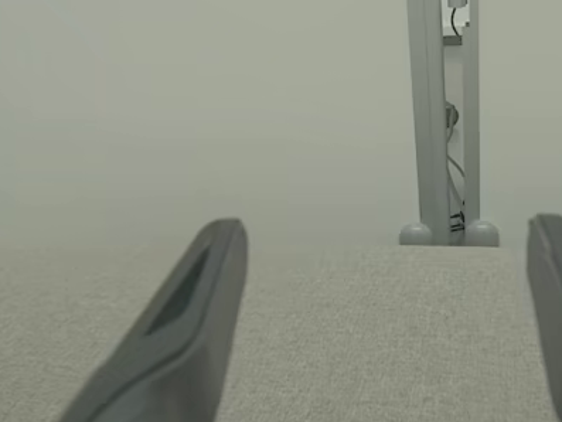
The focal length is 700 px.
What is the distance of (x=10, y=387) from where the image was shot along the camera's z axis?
38.1 cm

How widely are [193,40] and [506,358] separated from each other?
1.846 ft

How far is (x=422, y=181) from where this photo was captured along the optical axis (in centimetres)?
76.8

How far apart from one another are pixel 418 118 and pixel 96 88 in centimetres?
38.1

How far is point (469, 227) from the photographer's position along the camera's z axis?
77.3 cm

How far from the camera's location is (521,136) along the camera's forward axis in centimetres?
71.4

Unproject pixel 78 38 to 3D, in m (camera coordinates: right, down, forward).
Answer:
(-0.230, -0.199, 0.837)

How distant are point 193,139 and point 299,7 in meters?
0.205

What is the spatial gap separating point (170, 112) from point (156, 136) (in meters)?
0.037

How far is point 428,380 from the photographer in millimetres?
333

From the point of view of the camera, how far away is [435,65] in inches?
28.19

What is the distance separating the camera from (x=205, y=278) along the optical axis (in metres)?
0.099

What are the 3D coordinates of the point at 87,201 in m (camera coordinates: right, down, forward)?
(-0.240, -0.013, 0.923)

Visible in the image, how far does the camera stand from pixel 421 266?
0.450m

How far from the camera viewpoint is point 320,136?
2.575 ft

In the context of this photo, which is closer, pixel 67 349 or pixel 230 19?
pixel 67 349

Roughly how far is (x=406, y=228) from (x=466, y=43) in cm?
22.1

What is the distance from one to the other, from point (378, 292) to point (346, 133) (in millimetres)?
380

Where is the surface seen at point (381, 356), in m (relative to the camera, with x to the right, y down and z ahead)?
(0.051, 0.074, 0.356)
